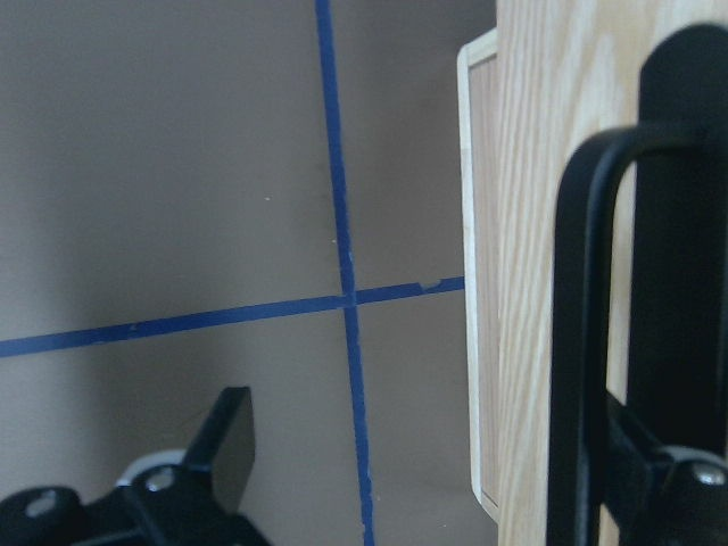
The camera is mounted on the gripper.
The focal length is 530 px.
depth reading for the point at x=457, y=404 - 370 mm.
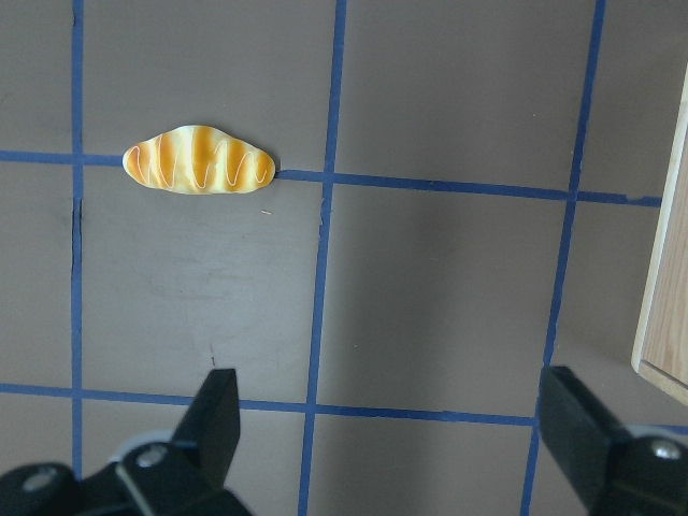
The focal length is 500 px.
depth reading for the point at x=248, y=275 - 450 mm.
